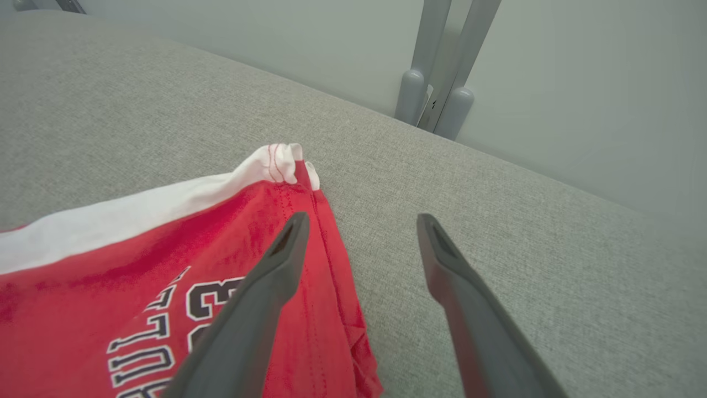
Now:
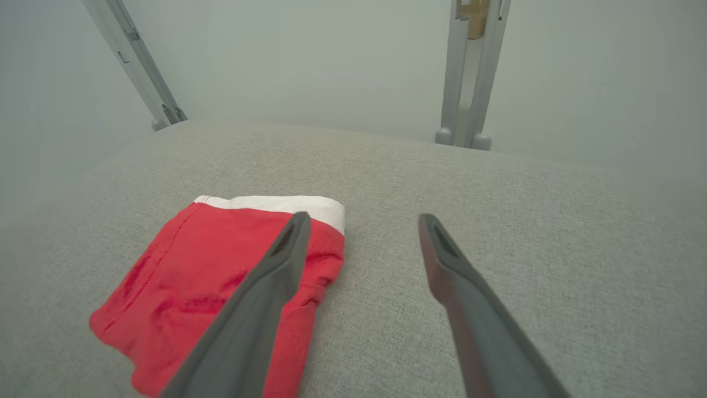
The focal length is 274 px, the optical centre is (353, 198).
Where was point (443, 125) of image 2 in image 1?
[414, 66]
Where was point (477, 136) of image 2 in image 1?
[456, 90]
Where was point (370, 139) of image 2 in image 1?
[269, 97]
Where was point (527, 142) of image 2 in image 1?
[517, 112]
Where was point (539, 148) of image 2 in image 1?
[531, 123]
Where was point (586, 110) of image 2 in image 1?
[609, 86]
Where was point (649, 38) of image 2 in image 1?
out of view
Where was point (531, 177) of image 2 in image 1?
[507, 236]
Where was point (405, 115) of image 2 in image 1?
[364, 42]
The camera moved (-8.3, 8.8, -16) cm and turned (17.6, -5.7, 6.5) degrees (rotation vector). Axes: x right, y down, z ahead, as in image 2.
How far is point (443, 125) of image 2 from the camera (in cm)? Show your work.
Match in image 1: (414, 66)
Lens distortion: small
Without the rotation = (414, 66) rotated by (-17.6, 5.7, -6.5) degrees = (426, 150)
Parallax in y = 150 - 125 = 25 px
Pixels from centre = 150 - 198 = -48 px
Depth = (focal length · move down - pixels from centre · move ahead) / parallax = (274 · 8.8 - (-48) · (-16)) / 25 = (2411.2 - 768) / 25 = 1643.2 / 25 = 65.7 cm
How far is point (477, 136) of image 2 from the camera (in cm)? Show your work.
Match in image 1: (456, 90)
Lens distortion: small
Without the rotation = (456, 90) rotated by (-17.6, 5.7, -6.5) degrees = (471, 165)
Parallax in y = 165 - 136 = 29 px
Pixels from centre = 165 - 198 = -33 px
Depth = (focal length · move down - pixels from centre · move ahead) / parallax = (274 · 8.8 - (-33) · (-16)) / 29 = (2411.2 - 528) / 29 = 1883.2 / 29 = 64.9 cm
